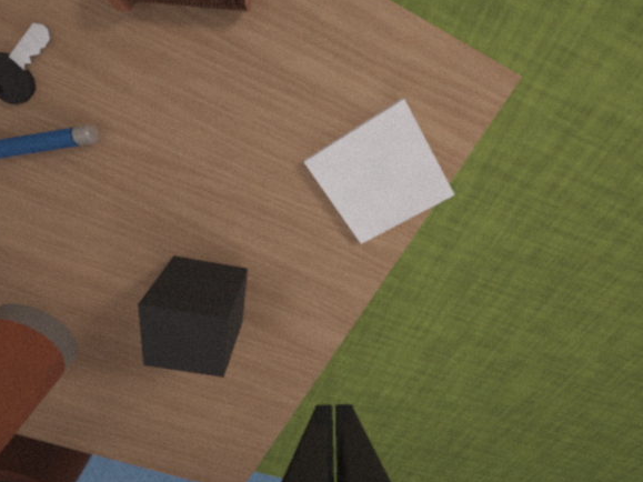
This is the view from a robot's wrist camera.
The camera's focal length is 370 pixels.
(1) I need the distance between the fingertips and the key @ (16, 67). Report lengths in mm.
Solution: 217mm in a straight line.
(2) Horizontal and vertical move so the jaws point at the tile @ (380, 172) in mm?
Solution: I'd say 27mm right and 46mm up.
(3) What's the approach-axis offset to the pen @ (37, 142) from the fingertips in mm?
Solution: 115mm more.
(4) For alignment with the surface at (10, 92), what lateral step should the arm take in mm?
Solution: Close to 160mm left.
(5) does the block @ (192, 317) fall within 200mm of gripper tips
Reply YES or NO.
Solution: YES.
